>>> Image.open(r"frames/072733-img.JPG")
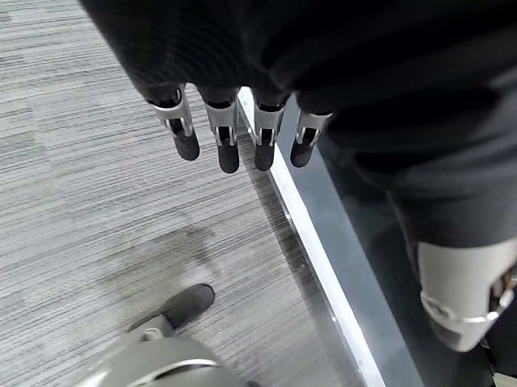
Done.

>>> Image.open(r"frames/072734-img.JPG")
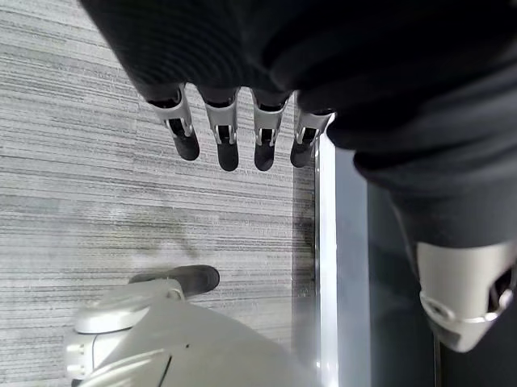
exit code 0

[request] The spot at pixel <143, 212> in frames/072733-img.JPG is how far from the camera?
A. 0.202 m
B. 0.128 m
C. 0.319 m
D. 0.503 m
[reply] D
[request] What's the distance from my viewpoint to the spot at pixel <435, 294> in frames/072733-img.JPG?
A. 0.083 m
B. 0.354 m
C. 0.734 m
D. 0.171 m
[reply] A
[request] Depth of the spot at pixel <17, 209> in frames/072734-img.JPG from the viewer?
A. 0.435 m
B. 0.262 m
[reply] A
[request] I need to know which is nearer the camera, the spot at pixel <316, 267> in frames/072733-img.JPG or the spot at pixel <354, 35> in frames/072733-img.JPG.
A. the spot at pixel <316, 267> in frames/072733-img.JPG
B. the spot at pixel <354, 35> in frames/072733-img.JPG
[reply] B
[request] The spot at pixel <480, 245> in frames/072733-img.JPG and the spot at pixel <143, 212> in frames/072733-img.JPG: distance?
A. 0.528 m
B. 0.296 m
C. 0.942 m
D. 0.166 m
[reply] A
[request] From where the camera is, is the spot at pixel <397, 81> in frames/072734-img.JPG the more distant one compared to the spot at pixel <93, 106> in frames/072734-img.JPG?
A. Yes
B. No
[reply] B
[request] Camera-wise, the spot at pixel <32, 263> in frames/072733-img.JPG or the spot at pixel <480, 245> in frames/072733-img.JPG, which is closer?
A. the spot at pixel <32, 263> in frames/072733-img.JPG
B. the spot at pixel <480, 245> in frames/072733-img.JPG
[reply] B
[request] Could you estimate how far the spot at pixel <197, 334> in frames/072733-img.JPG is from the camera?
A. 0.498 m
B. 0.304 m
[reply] A
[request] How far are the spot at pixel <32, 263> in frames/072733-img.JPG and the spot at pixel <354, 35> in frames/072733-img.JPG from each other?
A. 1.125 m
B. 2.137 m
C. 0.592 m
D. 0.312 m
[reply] C
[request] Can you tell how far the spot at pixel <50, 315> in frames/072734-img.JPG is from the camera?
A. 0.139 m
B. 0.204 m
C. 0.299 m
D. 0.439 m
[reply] D
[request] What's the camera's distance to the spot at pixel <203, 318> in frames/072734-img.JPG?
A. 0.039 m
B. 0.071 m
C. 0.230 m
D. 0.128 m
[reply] D
